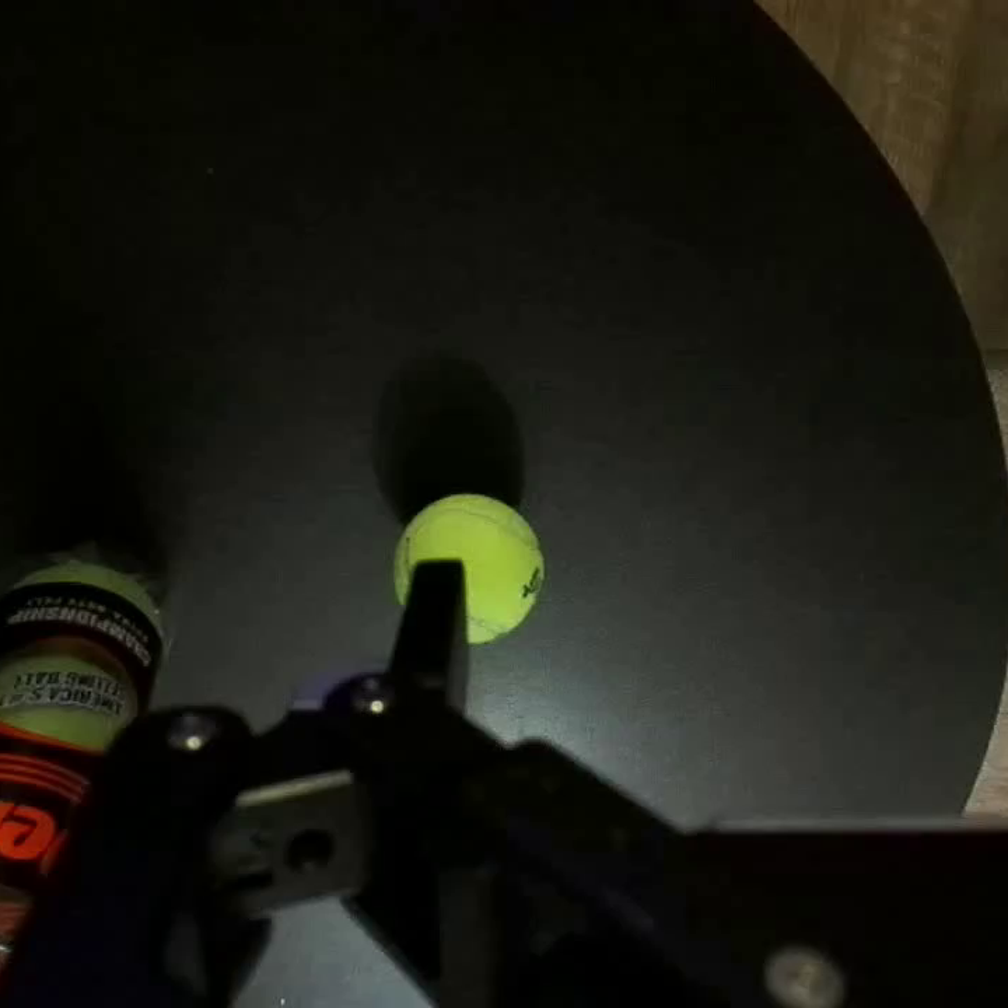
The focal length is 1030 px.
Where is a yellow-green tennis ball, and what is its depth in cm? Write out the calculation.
Position in the image: (468, 529)
Endpoints: (408, 526), (536, 601)
Span in the image = √((536 - 408)² + (601 - 526)²) = 148 px
True span ≈ 6.6 cm
Depth = focal length · true span / span in the image = 1030 · 6.6 / 148 = 45.9 cm
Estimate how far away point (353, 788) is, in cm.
10.8
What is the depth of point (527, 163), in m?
0.418
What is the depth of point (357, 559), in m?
0.501
